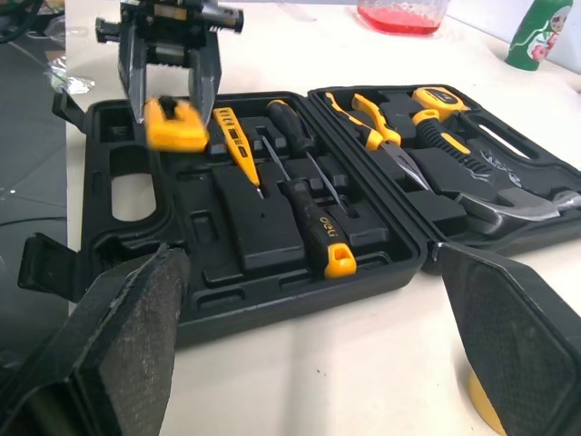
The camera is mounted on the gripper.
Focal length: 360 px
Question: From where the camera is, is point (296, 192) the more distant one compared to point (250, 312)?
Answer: yep

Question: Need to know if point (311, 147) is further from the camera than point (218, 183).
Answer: yep

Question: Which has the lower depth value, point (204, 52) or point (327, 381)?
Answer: point (327, 381)

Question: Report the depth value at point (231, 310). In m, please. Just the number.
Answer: 0.176

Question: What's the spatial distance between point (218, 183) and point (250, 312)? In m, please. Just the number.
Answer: 0.103

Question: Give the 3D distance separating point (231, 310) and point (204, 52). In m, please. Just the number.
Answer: 0.174

